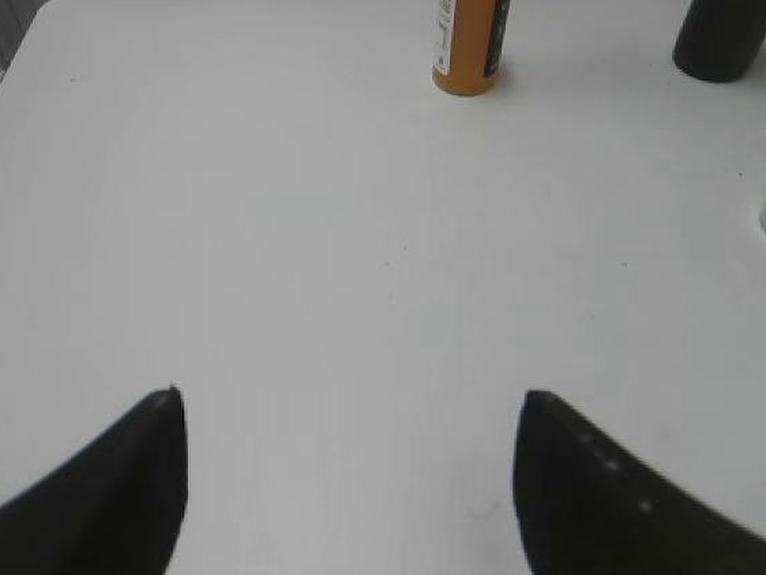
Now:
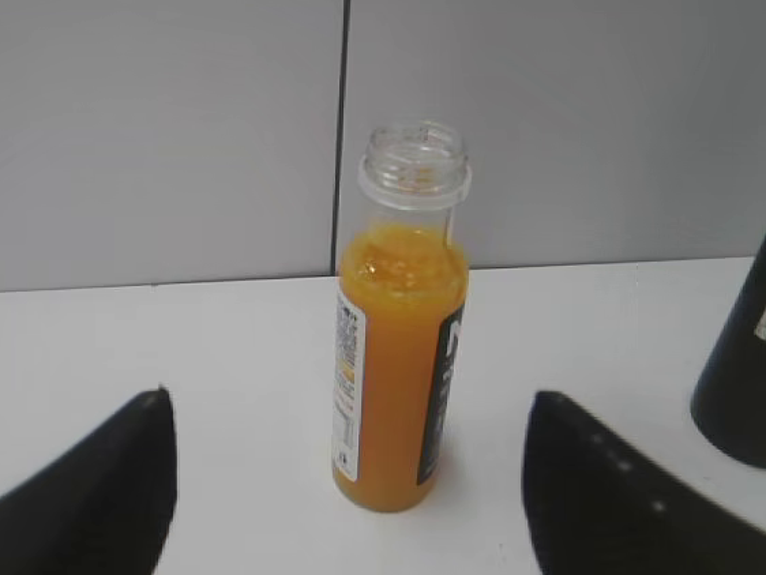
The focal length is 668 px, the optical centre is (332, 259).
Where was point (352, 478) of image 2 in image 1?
[444, 73]
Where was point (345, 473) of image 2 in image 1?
[440, 70]
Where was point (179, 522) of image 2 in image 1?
[344, 97]
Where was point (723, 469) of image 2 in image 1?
[684, 83]
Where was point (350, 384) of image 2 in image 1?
[448, 2]
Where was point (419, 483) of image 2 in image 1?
[485, 76]
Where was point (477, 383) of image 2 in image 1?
[531, 40]
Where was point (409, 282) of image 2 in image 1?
out of view
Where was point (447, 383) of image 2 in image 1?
[507, 1]
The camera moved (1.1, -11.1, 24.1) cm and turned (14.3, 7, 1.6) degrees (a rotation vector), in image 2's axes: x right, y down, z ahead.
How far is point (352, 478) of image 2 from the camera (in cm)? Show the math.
In image 1: (444, 73)
Lens distortion: small
Corrected for the turn = (444, 73) rotated by (-14.3, -7, -1.6) degrees = (356, 244)
Parallax in y = 244 - 478 = -234 px
Pixels from centre = 244 - 259 = -15 px
Depth = (focal length · move down - pixels from centre · move ahead) / parallax = (668 · (-11.1) - (-15) · 24.1) / (-234) = (-7414.8 - (-361.5)) / (-234) = -7053.3 / (-234) = 30.1 cm
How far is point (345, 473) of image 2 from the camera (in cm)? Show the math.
In image 1: (440, 70)
Lens distortion: small
Corrected for the turn = (440, 70) rotated by (-14.3, -7, -1.6) degrees = (352, 241)
Parallax in y = 241 - 473 = -232 px
Pixels from centre = 241 - 259 = -18 px
Depth = (focal length · move down - pixels from centre · move ahead) / parallax = (668 · (-11.1) - (-18) · 24.1) / (-232) = (-7414.8 - (-433.8)) / (-232) = -6981 / (-232) = 30.1 cm
